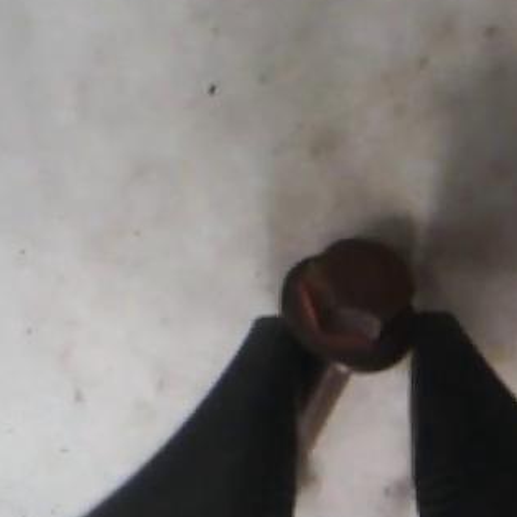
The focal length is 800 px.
The estimated depth of the brown hex-head bolt from the camera is 110 mm.
The width of the brown hex-head bolt is 18 mm.
